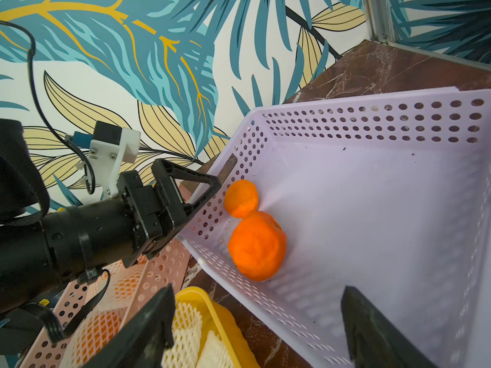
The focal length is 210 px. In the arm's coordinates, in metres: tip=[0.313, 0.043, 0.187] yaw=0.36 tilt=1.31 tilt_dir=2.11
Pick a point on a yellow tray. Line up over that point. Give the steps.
Yellow tray: at (218, 318)
Spot straight below the gripper: (357, 356)
Error right in the picture ≈ -0.117 m
Error up in the picture ≈ 0.029 m
Picture right, in the arm's axes = (cos(yaw), sin(yaw)) = (cos(0.36), sin(0.36)) = (0.936, 0.352)
Picture up, in the arm's axes = (-sin(yaw), cos(yaw)) = (-0.352, 0.936)
Move = error right × picture right + error up × picture up = -0.117 × (0.936, 0.352) + 0.029 × (-0.352, 0.936) = (-0.120, -0.014) m
Goal = tip + move = (0.313, 0.043) + (-0.120, -0.014) = (0.193, 0.029) m
Length of the move = √((-0.120)² + (-0.014)²) = 0.121 m
Lined up before the move (within 0.02 m)? 0.121 ≥ 0.02, so no
